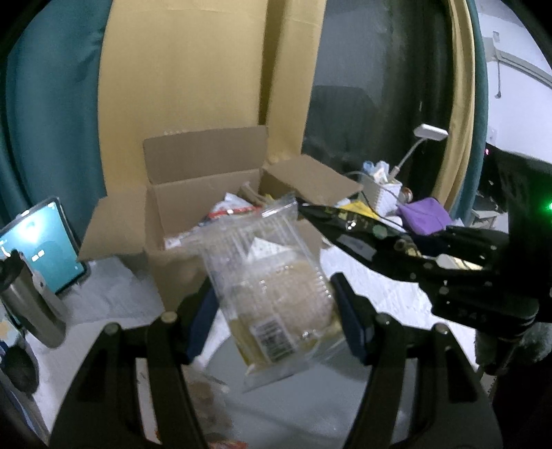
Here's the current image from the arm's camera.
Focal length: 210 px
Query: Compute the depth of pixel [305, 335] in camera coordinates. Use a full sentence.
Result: Pixel [305, 335] lies at roughly 3.4 inches from the camera.
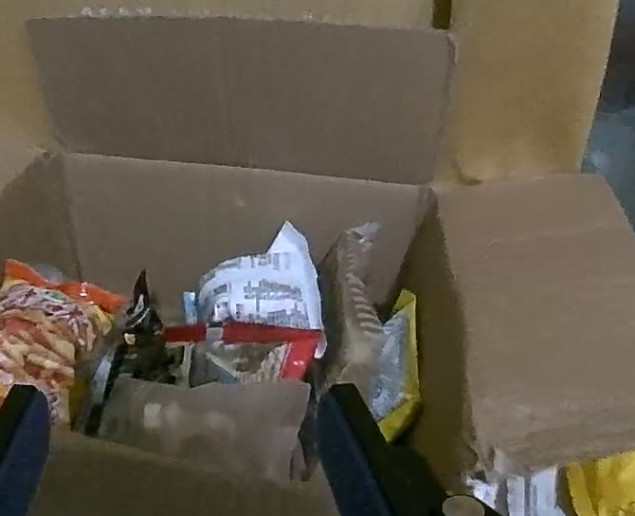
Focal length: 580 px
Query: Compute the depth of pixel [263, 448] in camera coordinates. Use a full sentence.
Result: Pixel [263, 448] lies at roughly 9.7 inches from the camera.
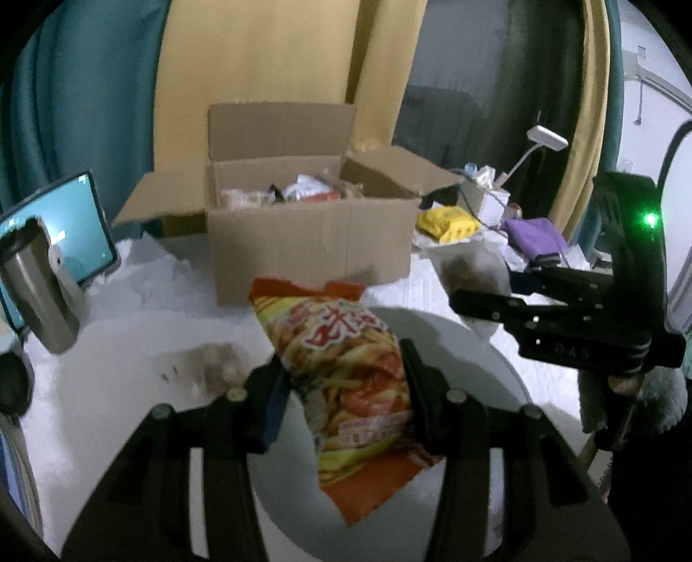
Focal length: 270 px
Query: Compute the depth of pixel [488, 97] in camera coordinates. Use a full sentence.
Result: Pixel [488, 97] lies at roughly 26.2 inches from the camera.
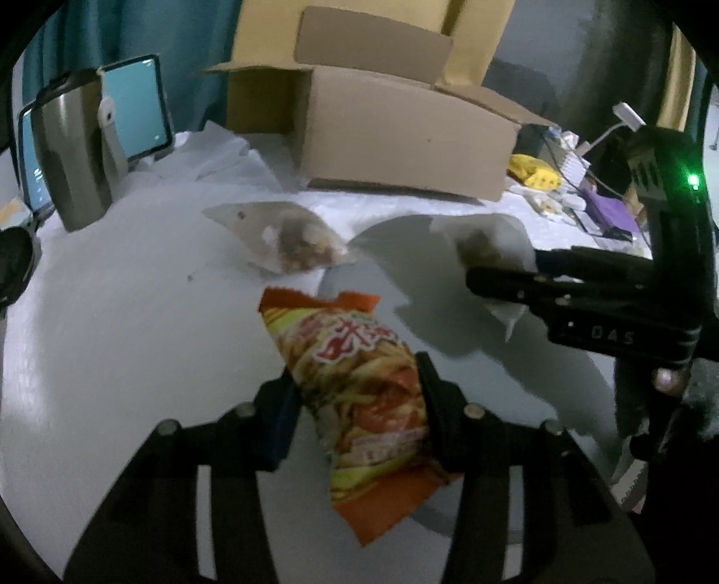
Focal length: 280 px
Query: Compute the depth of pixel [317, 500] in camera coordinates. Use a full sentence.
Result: Pixel [317, 500] lies at roughly 3.9 inches from the camera.
